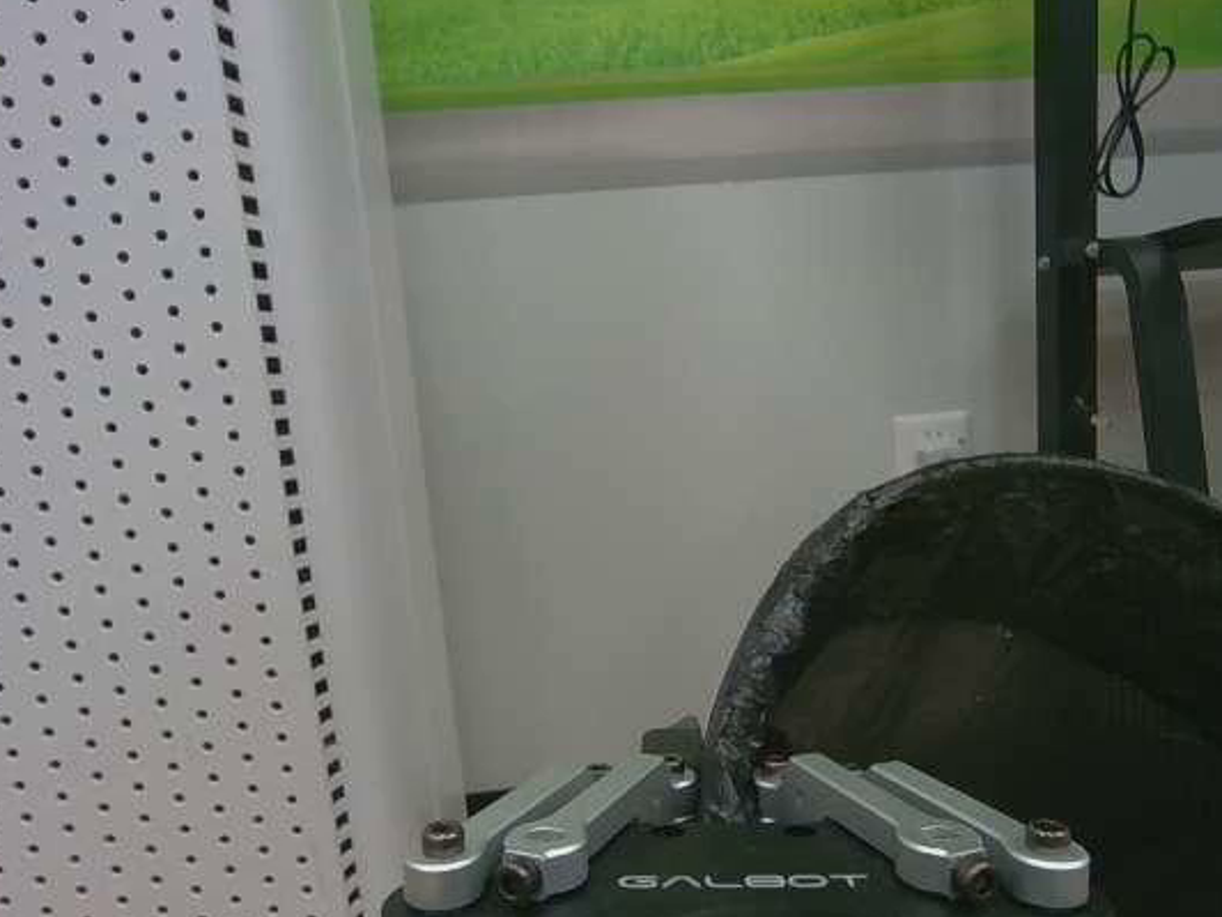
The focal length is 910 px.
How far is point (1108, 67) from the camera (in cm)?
93.5
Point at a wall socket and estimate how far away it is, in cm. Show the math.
Position in the image: (926, 437)
Edges: (894, 445), (969, 439)
Span in the image = √((969 - 894)² + (445 - 439)²) = 75 px
Physical span ≈ 8.3 cm
Depth = focal length × physical span / span in the image = 910 × 8.3 / 75 = 100.7 cm
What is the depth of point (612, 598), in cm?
95.9
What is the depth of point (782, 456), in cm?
95.7
